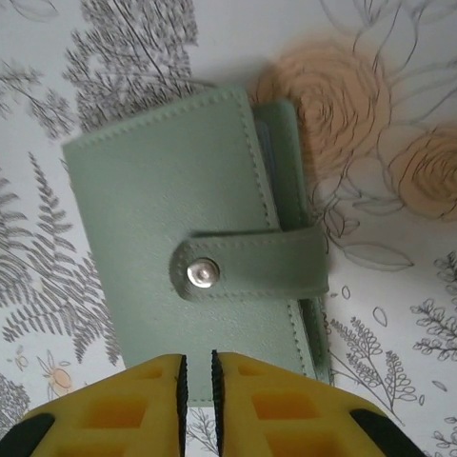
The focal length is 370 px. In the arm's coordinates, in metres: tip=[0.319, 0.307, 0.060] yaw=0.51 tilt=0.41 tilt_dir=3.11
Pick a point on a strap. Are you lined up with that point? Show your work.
Strap: at (273, 264)
Spot straight below the gripper: (232, 316)
Gap right in the image ≈ 0.013 m
Gap up in the image ≈ 0.019 m
Image right, in the arm's axes = (cos(yaw), sin(yaw)) = (cos(0.51), sin(0.51)) = (0.873, 0.488)
Image up, in the arm's axes = (-sin(yaw), cos(yaw)) = (-0.488, 0.873)
Move = gap right · image right + gap up · image up = 0.013 · (0.873, 0.488) + 0.019 · (-0.488, 0.873) = (0.002, 0.023) m
Target = tip + move = (0.319, 0.307) + (0.002, 0.023) = (0.321, 0.330) m
Length of the move = √(0.002² + 0.023²) = 0.023 m
Lined up (within 0.02 m)? 0.023 ≥ 0.02, so no
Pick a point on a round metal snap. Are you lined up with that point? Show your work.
Round metal snap: at (204, 271)
Spot straight below the gripper: (232, 316)
Gap right in the image ≈ -0.008 m
Gap up in the image ≈ 0.016 m
Image right, in the arm's axes = (cos(yaw), sin(yaw)) = (cos(0.51), sin(0.51)) = (0.873, 0.488)
Image up, in the arm's axes = (-sin(yaw), cos(yaw)) = (-0.488, 0.873)
Move = gap right · image right + gap up · image up = -0.008 · (0.873, 0.488) + 0.016 · (-0.488, 0.873) = (-0.015, 0.010) m
Target = tip + move = (0.319, 0.307) + (-0.015, 0.010) = (0.304, 0.317) m
Length of the move = √((-0.015)² + 0.010²) = 0.018 m
Lined up (within 0.02 m)? 0.018 < 0.02, so yes
